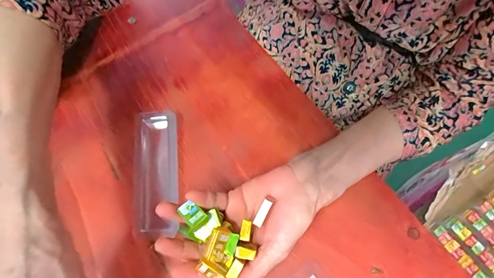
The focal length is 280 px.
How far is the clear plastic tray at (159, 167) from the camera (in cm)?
30.2
